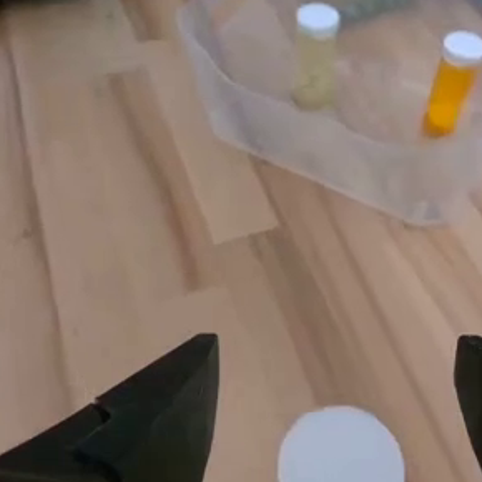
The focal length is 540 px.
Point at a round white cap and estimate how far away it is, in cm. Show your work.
Location: (339, 452)
Edge pixels: (278, 473), (403, 473)
Span in pixels = 403 − 278 = 125 px
Real span ≈ 4.4 cm
Distance = focal length × real span / span in pixels = 540 × 4.4 / 125 = 19.0 cm
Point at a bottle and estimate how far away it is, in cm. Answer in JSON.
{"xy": [466, 49], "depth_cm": 31.8}
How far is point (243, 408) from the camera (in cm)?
26.6
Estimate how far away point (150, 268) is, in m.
0.309
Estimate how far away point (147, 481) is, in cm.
6.7
